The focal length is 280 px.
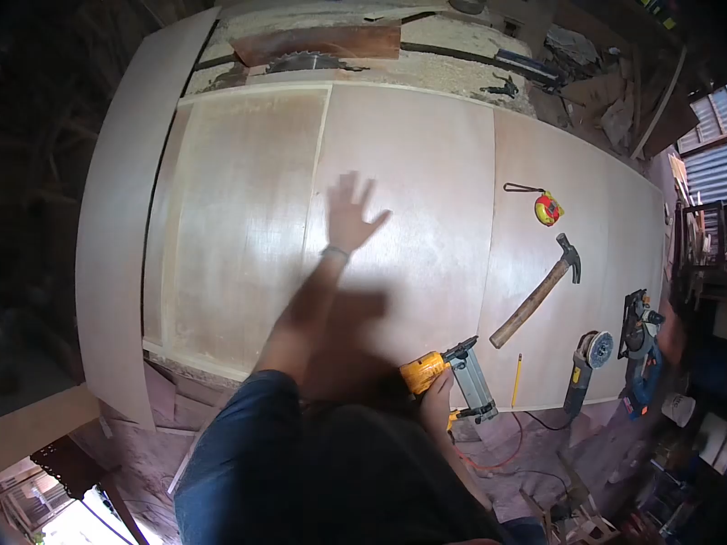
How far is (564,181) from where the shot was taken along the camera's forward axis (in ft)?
1.87

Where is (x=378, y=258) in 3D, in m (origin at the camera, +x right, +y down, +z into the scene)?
(0.033, -0.030, 0.604)

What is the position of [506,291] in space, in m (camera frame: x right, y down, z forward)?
(0.339, 0.044, 0.601)

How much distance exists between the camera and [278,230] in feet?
2.13

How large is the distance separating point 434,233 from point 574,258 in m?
0.40

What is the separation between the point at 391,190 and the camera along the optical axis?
0.60m

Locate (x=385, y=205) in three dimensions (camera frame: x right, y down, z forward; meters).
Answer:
(0.049, -0.145, 0.594)

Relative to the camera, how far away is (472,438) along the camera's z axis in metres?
1.37

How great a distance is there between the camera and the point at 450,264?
602mm

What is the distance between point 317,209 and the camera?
1.969ft

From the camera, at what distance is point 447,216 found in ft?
1.97

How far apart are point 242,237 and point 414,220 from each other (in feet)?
1.38

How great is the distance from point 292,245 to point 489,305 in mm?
485

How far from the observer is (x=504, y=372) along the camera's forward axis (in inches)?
24.37

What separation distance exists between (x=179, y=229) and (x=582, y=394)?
1.24 m

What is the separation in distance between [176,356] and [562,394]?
3.770 feet

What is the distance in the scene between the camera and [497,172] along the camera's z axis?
59.1 centimetres

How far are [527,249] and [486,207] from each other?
14.9 centimetres
